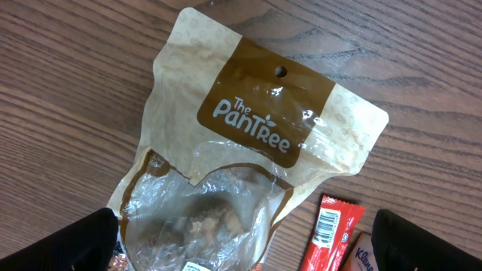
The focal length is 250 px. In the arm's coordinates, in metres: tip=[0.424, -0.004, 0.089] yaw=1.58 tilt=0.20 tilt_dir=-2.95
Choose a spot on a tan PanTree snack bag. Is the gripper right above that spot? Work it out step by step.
Tan PanTree snack bag: at (257, 129)
Going straight down, the gripper lands at: (243, 161)
Gap right in the picture ~ 0.008 m
Gap up in the picture ~ 0.021 m
Picture right, in the arm's axes = (cos(yaw), sin(yaw)) = (cos(1.58), sin(1.58)) = (-0.009, 1.000)
Picture up, in the arm's axes = (-sin(yaw), cos(yaw)) = (-1.000, -0.009)
Move = gap right * picture right + gap up * picture up = 0.008 * (-0.009, 1.000) + 0.021 * (-1.000, -0.009) = (-0.021, 0.008) m
New position = tip + move = (0.424, -0.004) + (-0.021, 0.008) = (0.403, 0.004) m
Length of the move = sqrt((-0.021)**2 + 0.008**2) = 0.022 m
Lined up (within 0.02 m)? 0.022 >= 0.02, so no
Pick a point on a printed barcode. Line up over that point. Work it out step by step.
Printed barcode: at (328, 217)
Going straight down, the gripper lands at: (243, 161)
Gap right in the picture ~ 0.066 m
Gap up in the picture ~ -0.053 m
Picture right, in the arm's axes = (cos(yaw), sin(yaw)) = (cos(1.58), sin(1.58)) = (-0.009, 1.000)
Picture up, in the arm's axes = (-sin(yaw), cos(yaw)) = (-1.000, -0.009)
Move = gap right * picture right + gap up * picture up = 0.066 * (-0.009, 1.000) + (-0.053) * (-1.000, -0.009) = (0.052, 0.066) m
New position = tip + move = (0.424, -0.004) + (0.052, 0.066) = (0.476, 0.062) m
Length of the move = sqrt(0.052**2 + 0.066**2) = 0.084 m
Already lined up (within 0.02 m)? 0.084 >= 0.02, so no
